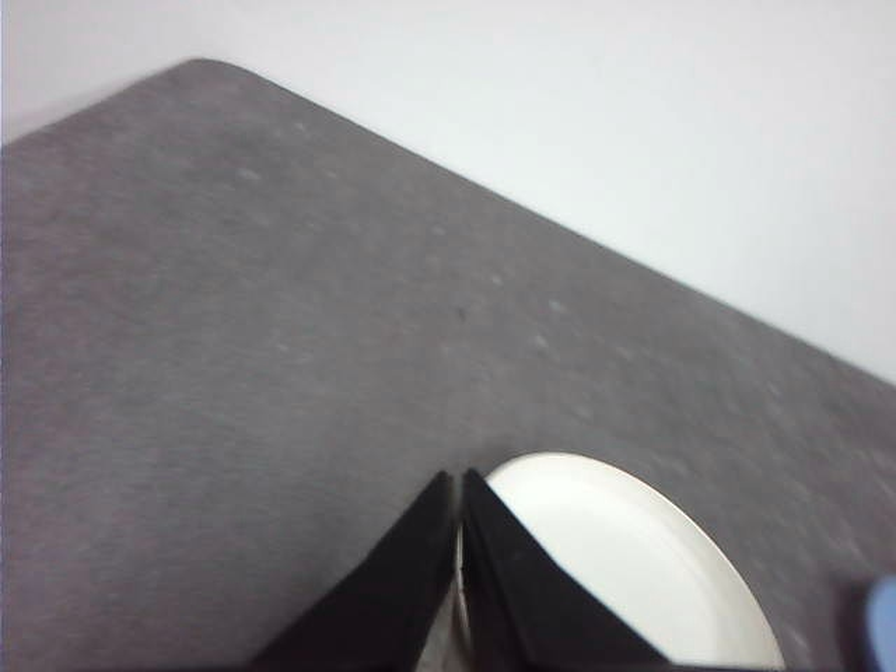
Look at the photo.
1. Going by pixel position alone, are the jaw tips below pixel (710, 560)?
no
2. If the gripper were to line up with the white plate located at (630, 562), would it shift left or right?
right
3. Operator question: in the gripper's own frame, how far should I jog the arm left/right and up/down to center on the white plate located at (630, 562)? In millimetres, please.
right: 106 mm and down: 200 mm
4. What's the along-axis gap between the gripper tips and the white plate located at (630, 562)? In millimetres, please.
218 mm
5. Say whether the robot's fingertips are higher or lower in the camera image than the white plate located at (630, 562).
higher
